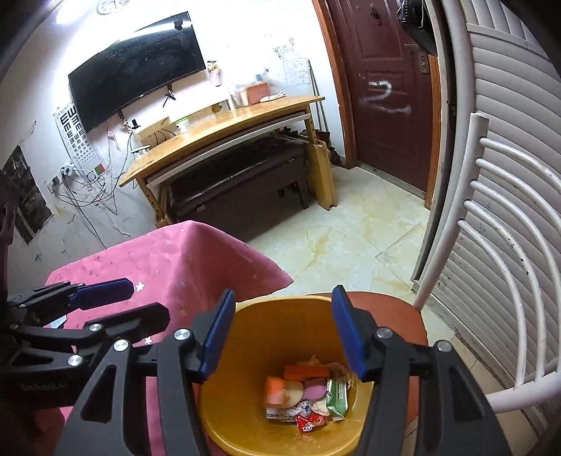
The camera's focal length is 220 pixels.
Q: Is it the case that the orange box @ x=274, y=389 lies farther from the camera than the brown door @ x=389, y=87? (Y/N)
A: N
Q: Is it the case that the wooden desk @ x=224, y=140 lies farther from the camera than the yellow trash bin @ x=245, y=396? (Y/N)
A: Y
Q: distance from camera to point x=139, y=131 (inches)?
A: 42.2 inches
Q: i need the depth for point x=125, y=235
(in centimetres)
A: 145.7 centimetres
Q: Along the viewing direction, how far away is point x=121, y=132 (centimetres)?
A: 106.0 centimetres
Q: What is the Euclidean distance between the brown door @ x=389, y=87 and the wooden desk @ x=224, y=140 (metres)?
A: 1.102 metres
